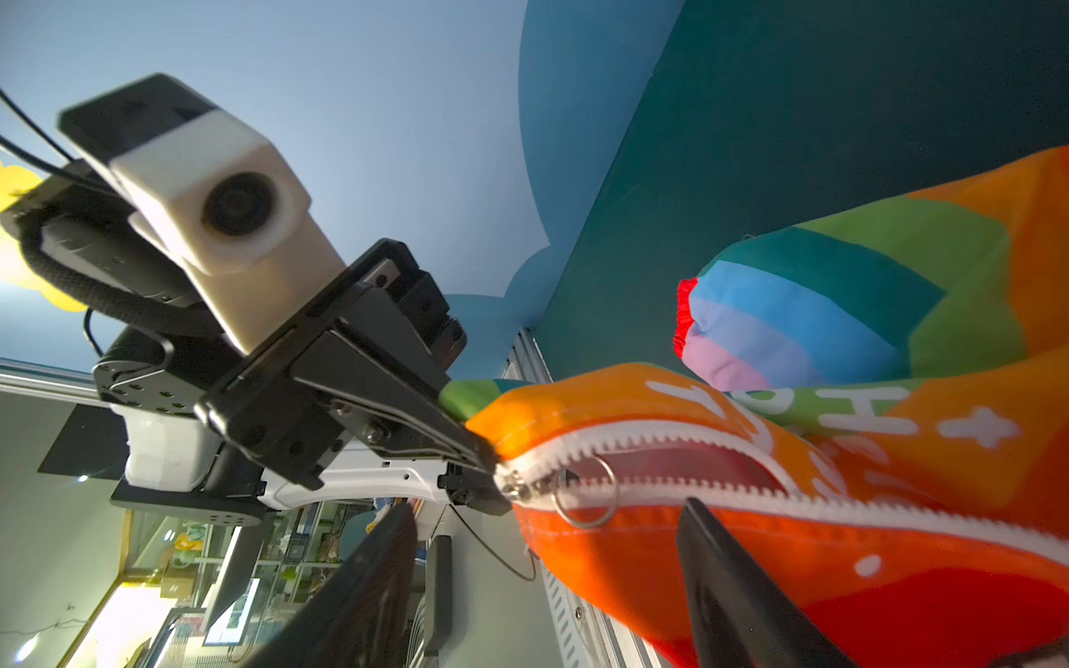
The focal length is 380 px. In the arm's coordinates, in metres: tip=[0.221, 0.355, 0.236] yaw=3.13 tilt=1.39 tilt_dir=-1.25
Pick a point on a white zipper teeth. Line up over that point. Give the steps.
White zipper teeth: pixel (588, 492)
Where the gripper would land: (940, 581)
Error right in the picture ~ 0.001 m
Error up in the picture ~ 0.008 m
Picture right, in the arm's axes = (cos(yaw), sin(yaw)) = (cos(3.13), sin(3.13)) = (-1.000, 0.012)
Picture up, in the arm's axes = (-sin(yaw), cos(yaw)) = (-0.012, -1.000)
Move = error right * picture right + error up * picture up = 0.001 * (-1.000, 0.012) + 0.008 * (-0.012, -1.000) = (-0.001, -0.008) m
New position = tip + move = (0.221, 0.355) + (-0.001, -0.008) = (0.220, 0.347) m
Distance to move = sqrt((-0.001)**2 + (-0.008)**2) = 0.008 m
Lined up before the move (within 0.02 m)? 0.008 < 0.02, so yes
